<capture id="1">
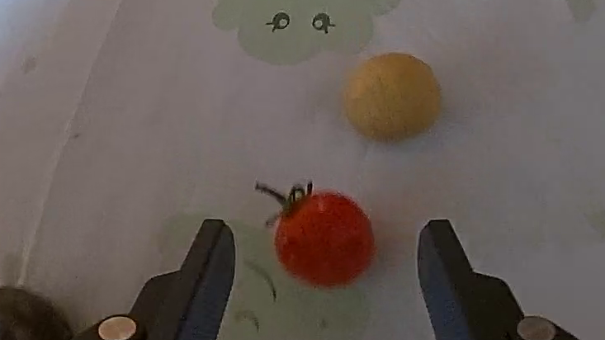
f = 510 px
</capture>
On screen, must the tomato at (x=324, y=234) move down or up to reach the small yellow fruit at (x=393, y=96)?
Up
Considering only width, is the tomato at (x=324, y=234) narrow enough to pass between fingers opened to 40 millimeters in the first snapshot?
Yes
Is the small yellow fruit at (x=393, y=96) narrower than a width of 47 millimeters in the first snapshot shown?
Yes
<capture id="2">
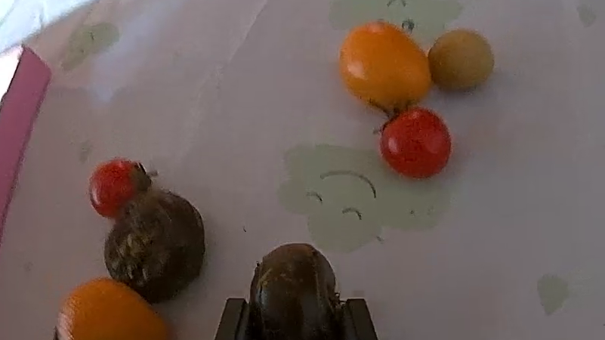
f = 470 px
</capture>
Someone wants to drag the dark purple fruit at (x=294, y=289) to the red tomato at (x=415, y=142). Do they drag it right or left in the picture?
Right
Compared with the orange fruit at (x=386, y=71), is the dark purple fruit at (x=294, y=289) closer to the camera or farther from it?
Closer
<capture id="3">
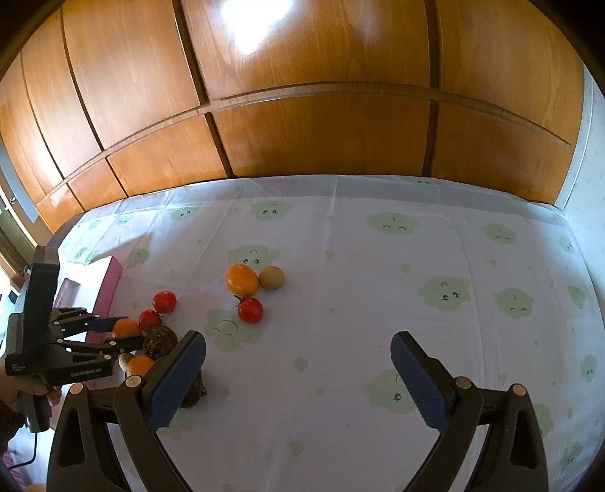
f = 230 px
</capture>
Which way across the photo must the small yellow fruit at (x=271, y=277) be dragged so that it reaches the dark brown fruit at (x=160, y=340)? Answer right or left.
Left
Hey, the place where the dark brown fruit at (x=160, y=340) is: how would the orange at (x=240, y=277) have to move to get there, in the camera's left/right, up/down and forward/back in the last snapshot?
Left 81 millimeters; down 65 millimeters; back 36 millimeters
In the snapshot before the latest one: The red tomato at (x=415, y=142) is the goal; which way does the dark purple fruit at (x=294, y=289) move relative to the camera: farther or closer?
Farther
